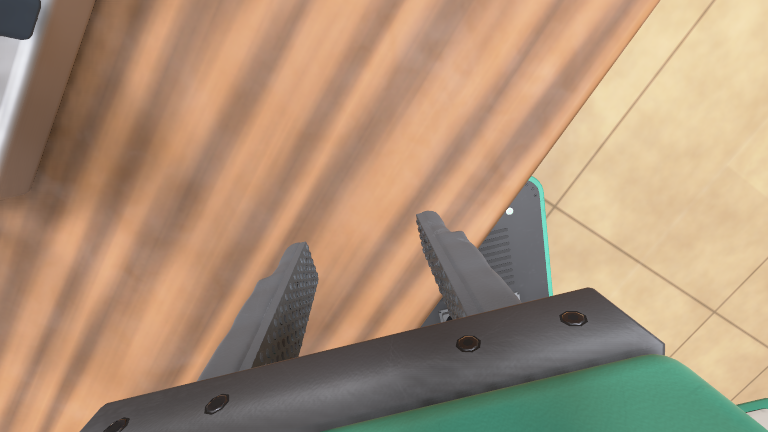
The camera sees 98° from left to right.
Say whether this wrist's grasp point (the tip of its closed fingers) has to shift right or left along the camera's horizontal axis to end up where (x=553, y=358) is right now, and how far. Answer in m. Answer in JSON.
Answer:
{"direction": "right", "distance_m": 0.038}

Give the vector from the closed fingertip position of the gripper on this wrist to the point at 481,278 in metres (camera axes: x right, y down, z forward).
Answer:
(0.040, 0.002, -0.080)

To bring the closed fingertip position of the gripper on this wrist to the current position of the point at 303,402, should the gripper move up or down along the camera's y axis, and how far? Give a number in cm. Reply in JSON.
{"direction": "down", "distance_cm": 1.7}

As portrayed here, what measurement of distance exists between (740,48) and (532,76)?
1393 mm

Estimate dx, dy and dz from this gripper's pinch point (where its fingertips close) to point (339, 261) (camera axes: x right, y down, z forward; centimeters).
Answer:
(-3.2, 2.6, 13.2)

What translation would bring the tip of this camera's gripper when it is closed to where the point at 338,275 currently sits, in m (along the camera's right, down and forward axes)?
(-0.033, 0.039, 0.136)

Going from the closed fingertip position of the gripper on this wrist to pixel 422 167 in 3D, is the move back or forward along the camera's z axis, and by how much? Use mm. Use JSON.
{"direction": "forward", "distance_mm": 110}

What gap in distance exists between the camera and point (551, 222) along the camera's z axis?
1.25m

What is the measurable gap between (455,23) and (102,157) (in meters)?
0.30

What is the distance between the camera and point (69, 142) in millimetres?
271

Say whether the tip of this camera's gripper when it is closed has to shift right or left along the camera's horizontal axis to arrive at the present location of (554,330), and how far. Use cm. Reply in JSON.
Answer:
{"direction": "right", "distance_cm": 4.2}

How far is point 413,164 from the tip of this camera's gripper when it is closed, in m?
0.13

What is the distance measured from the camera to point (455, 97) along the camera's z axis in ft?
0.91

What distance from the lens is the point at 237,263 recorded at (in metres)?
0.31

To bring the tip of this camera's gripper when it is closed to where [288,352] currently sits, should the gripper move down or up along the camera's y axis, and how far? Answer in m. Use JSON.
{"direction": "down", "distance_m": 0.031}

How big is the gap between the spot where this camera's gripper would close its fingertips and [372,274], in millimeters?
143

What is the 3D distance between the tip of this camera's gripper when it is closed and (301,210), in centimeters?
13.3

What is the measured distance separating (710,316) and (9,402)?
2066mm

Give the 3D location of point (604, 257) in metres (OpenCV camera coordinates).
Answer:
(0.850, 0.160, 1.303)

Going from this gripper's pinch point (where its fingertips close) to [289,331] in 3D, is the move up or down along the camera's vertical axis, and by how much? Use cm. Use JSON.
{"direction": "down", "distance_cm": 2.6}
